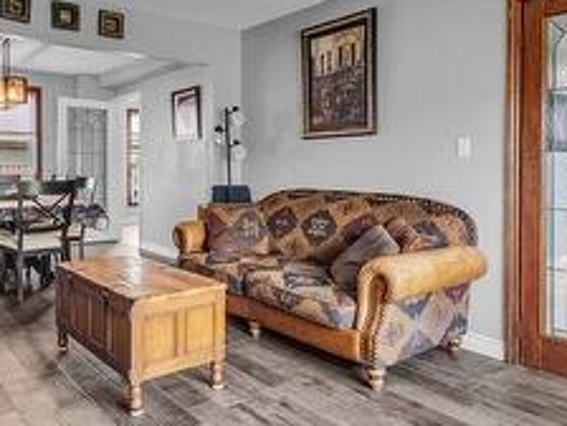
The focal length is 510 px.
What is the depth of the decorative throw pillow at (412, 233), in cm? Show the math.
Endpoints: (384, 223), (448, 245)
Real span ≈ 38.0 cm
Span in pixels = √((448 − 384)² + (245 − 223)²) = 68 px
Distance = focal length × real span / span in pixels = 510 × 38.0 / 68 = 285.0 cm
